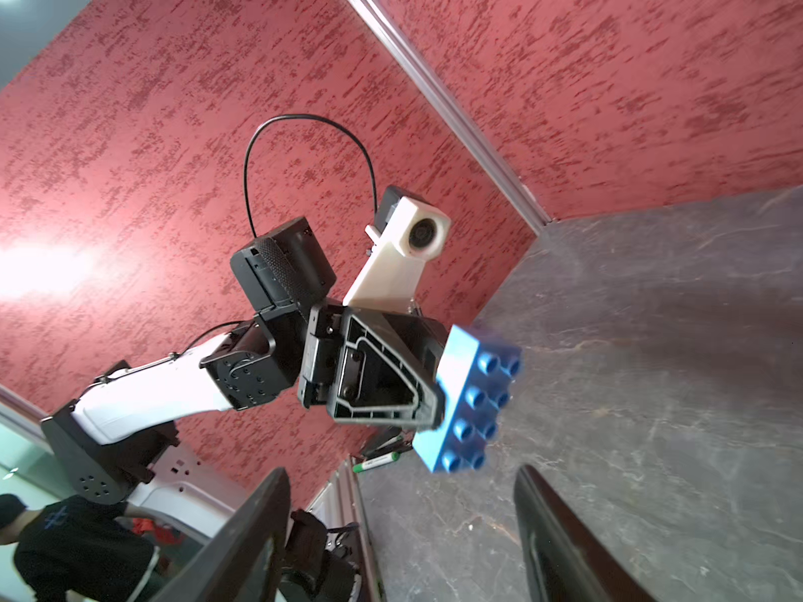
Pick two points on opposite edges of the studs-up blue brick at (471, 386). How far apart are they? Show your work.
Actual span ≈ 6.4 cm
Edges: (441, 471), (490, 335)
Span in the image = sqrt((490 - 441)^2 + (471 - 335)^2) = 145 px
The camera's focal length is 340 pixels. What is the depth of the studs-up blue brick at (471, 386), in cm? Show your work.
Depth = focal length * actual span / span in the image = 340 * 6.4 / 145 = 15.0 cm
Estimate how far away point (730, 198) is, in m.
0.463
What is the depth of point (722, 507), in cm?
27.4
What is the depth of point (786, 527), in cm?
24.3
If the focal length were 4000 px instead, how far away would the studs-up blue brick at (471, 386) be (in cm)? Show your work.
Depth = focal length * actual span / span in the image = 4000 * 6.4 / 145 = 176.6 cm
